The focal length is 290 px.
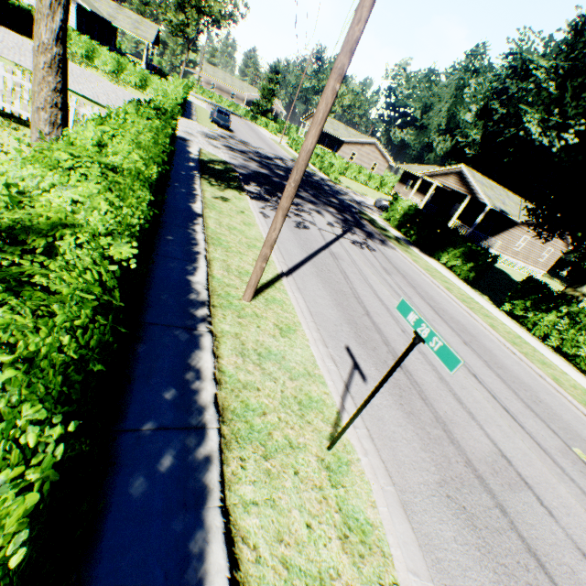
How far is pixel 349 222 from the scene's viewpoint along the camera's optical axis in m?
17.6

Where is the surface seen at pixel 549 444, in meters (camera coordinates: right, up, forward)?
(5.75, -3.39, 6.56)

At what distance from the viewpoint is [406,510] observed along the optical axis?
3.87 metres

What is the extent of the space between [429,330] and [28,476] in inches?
120

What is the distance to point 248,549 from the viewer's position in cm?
278

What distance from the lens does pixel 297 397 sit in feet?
15.0

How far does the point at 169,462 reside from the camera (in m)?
3.12

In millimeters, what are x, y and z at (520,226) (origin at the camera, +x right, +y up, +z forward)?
(22678, 6616, 29203)

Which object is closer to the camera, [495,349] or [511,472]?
[511,472]

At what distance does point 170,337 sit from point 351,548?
3.53 metres

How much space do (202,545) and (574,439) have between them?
909 centimetres

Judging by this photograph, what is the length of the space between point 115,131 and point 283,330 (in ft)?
16.2

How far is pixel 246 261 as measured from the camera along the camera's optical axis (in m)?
7.71

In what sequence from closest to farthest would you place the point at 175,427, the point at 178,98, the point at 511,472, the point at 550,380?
1. the point at 175,427
2. the point at 511,472
3. the point at 550,380
4. the point at 178,98

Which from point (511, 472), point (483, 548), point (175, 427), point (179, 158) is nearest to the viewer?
point (175, 427)

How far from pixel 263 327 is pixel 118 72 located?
37.2 meters

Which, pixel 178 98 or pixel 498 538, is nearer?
pixel 498 538

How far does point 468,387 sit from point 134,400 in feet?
23.8

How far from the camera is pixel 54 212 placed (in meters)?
2.53

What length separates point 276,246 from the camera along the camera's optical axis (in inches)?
383

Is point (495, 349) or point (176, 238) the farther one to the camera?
point (495, 349)

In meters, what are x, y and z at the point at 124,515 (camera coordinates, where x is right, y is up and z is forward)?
(-1.51, -1.99, 2.63)

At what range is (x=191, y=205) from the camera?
940 cm
